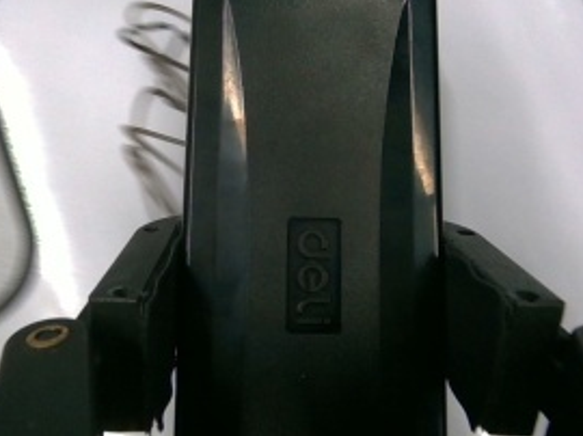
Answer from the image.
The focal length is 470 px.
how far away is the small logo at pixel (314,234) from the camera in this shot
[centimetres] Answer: 7.7cm
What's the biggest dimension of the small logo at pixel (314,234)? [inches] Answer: 0.7in
